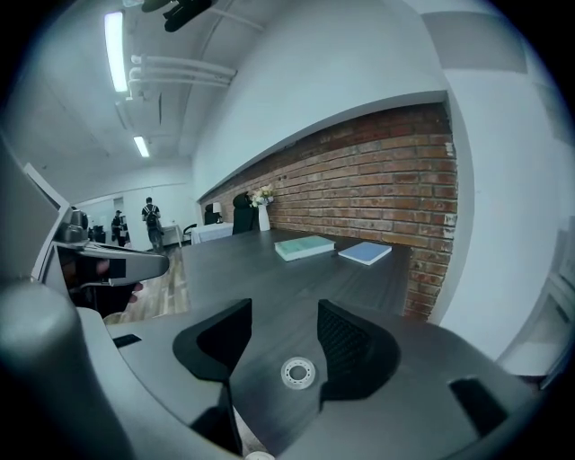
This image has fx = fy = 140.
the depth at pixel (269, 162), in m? 1.160
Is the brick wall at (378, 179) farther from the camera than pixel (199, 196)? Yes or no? no
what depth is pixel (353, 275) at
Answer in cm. 38.0
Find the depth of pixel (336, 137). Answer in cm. 67.2
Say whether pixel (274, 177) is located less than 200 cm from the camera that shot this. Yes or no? yes
